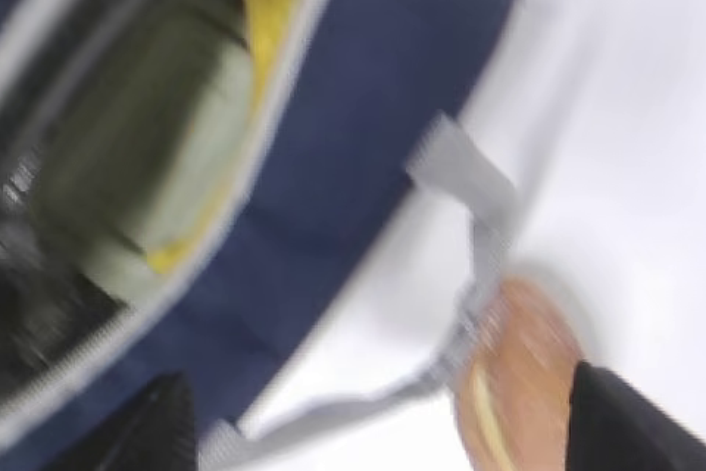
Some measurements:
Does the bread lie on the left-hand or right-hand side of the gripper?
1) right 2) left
1
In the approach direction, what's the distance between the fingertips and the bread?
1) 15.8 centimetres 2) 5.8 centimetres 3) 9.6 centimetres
1
